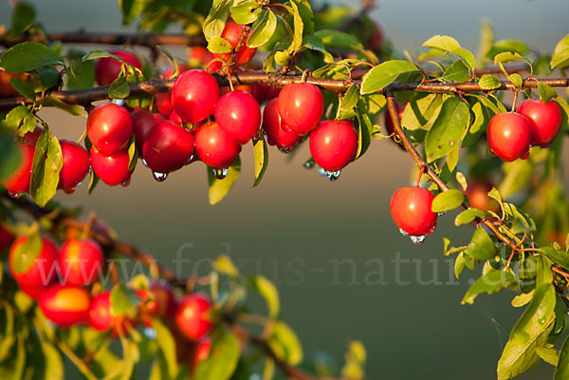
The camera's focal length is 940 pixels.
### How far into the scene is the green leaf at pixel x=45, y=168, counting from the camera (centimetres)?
43.7 centimetres

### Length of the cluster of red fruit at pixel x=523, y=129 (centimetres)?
3.7 centimetres

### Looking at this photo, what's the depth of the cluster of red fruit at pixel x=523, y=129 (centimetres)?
42.8 centimetres

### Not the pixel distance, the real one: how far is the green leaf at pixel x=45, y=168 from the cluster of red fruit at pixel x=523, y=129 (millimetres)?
221 millimetres

